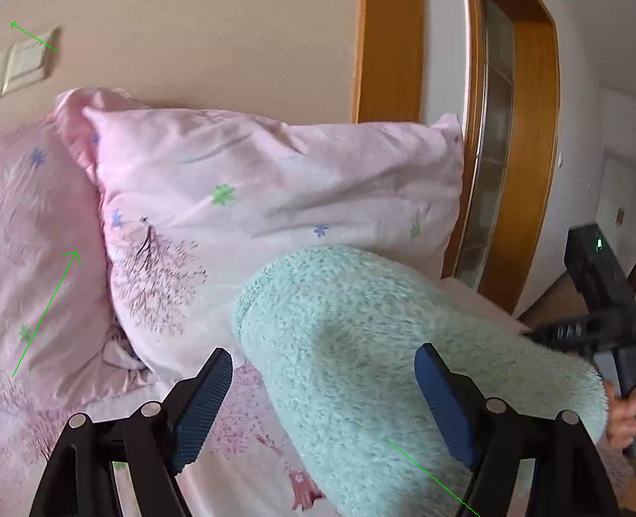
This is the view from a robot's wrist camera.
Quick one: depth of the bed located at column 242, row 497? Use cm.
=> 17.4 cm.
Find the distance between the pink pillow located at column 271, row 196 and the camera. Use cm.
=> 25.6 cm.
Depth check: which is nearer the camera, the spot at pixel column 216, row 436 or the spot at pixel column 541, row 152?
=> The spot at pixel column 216, row 436.
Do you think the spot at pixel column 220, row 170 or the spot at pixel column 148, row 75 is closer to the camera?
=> The spot at pixel column 220, row 170.
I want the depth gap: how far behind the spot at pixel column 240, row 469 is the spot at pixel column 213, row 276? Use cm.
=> 7.8 cm.
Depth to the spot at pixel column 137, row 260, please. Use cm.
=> 26.3 cm.
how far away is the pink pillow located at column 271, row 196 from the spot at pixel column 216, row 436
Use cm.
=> 25.2 cm.
